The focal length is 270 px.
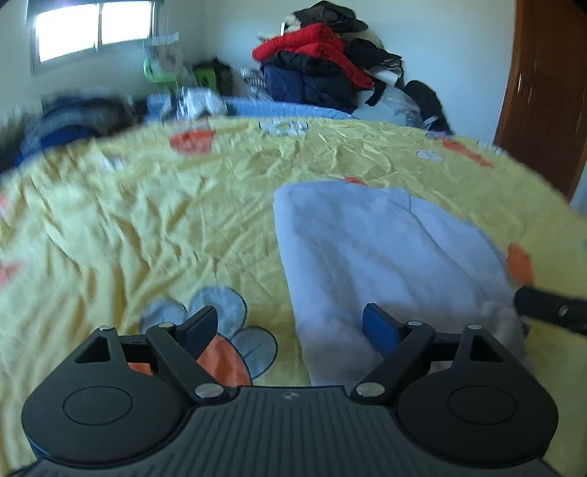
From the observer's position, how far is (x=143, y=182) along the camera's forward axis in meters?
0.318

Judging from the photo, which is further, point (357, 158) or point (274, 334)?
point (357, 158)

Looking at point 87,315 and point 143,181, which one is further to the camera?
point 143,181

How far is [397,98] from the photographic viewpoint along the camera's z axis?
136.8 centimetres

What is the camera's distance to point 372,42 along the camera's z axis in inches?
53.62

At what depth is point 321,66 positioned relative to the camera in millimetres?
1194

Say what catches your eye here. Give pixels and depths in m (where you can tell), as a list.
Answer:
- red jacket [331,51]: 1.172 m
- wooden door [543,95]
- pale lilac garment [382,257]: 0.200 m
- yellow bedspread [147,228]: 0.247 m

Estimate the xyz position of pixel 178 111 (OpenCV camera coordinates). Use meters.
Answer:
(-0.301, -0.354, 0.632)

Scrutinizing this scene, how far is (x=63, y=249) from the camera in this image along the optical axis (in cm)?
21.3

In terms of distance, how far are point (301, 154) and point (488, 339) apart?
38.4cm

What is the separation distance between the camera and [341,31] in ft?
4.007

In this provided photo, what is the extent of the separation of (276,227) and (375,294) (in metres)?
0.101

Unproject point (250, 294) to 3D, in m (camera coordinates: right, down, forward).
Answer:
(-0.029, 0.037, 0.193)

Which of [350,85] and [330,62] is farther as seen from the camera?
[350,85]

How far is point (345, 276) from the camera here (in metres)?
0.185

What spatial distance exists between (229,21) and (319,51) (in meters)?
1.419

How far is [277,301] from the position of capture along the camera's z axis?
0.623 ft

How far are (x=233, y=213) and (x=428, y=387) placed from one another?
24.4 cm
